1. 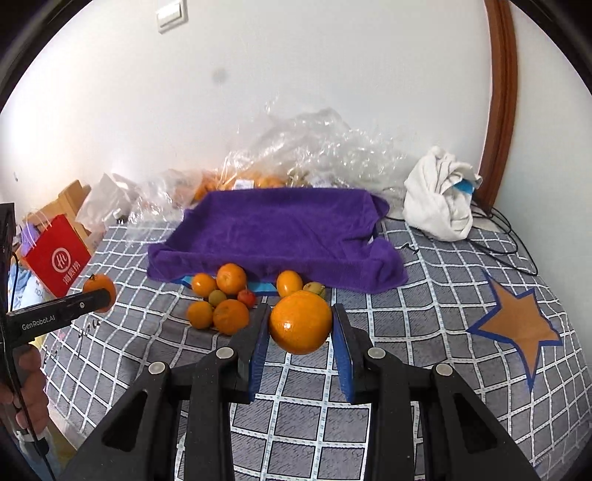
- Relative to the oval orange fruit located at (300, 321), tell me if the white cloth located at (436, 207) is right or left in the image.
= right
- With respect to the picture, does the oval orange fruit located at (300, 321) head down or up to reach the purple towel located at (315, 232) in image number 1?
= up
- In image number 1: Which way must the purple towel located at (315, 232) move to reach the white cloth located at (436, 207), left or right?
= right
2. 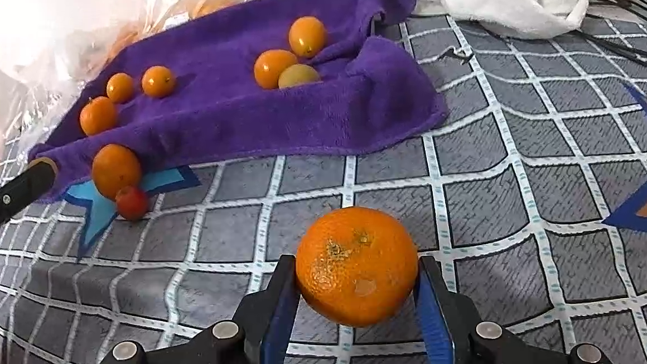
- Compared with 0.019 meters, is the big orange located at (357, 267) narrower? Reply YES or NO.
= NO.
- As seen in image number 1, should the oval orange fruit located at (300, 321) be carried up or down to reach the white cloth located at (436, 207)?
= up
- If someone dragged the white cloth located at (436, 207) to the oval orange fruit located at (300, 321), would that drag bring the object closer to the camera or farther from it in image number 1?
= closer
